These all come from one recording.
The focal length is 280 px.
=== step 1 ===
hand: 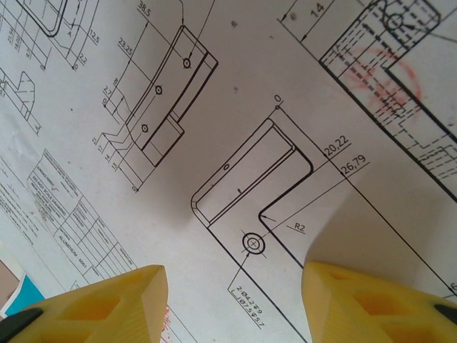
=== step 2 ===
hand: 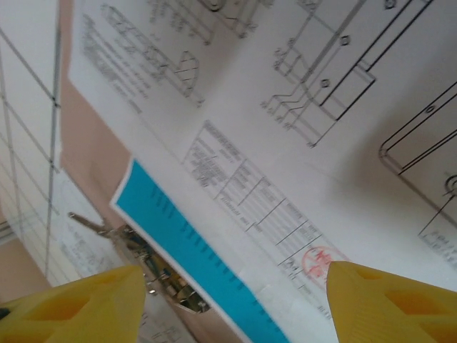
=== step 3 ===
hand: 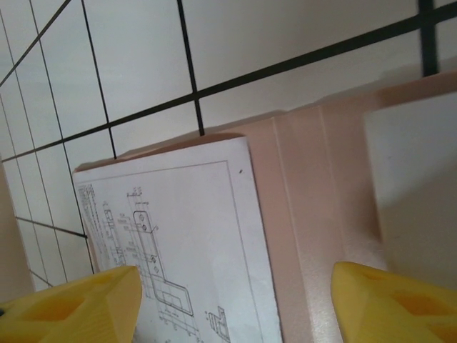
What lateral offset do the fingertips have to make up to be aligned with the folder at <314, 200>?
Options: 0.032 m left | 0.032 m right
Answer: 0.032 m right
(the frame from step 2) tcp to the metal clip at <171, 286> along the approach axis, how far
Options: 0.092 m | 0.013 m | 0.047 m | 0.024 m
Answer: 0.092 m
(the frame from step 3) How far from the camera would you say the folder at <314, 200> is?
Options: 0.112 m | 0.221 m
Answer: 0.112 m
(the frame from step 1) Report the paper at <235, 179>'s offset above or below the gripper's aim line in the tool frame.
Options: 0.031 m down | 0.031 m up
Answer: 0.031 m up
